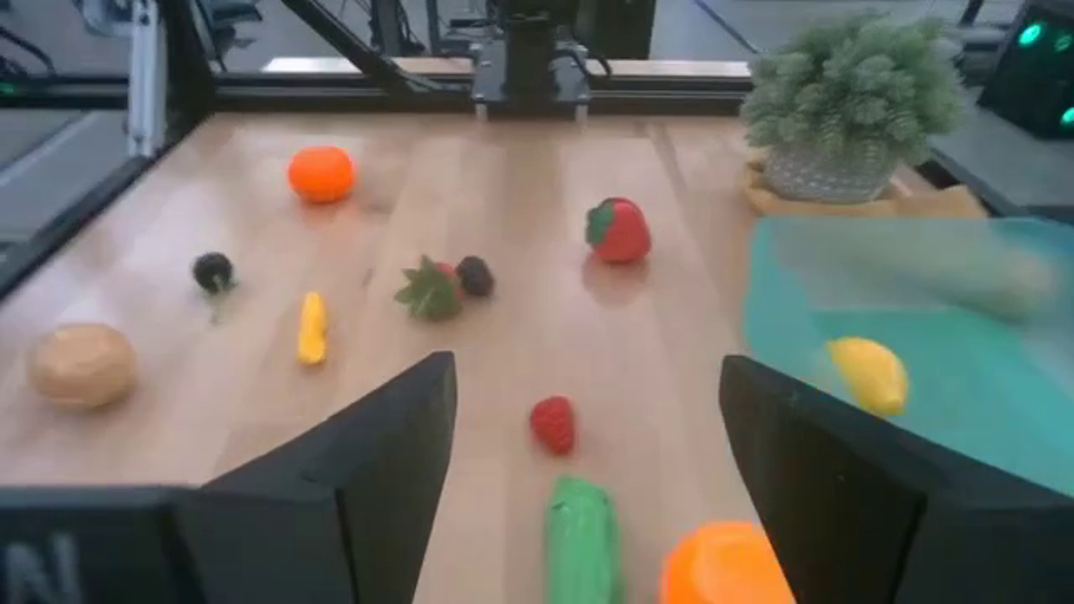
Assuming identical actual sizes, which would cover more pixels: the dark berry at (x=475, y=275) or the green pod? the green pod
To stretch a string straight from the camera to one object, which needs the longer string, the green pod or the dark berry? the dark berry
